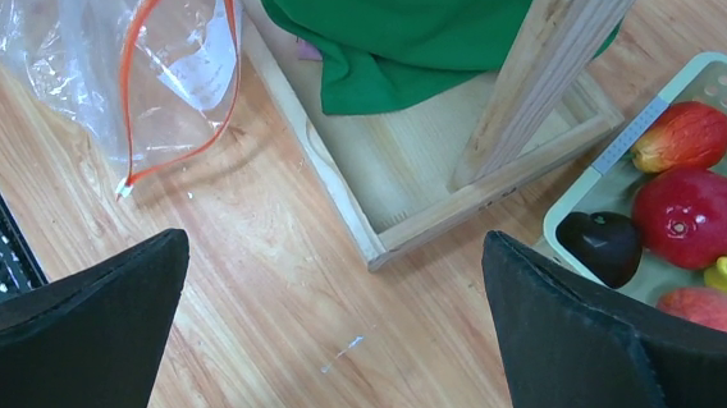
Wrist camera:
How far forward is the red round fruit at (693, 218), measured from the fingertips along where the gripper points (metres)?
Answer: 0.126 metres.
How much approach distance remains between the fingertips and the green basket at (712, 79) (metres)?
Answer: 0.232 metres.
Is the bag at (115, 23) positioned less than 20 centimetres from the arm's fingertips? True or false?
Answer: False.
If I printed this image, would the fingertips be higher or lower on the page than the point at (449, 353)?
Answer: Higher.
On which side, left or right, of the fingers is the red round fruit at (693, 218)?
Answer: Right.
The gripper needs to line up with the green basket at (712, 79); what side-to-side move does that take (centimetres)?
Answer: Right by 29.0 centimetres.
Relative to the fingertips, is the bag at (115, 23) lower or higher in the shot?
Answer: Higher.
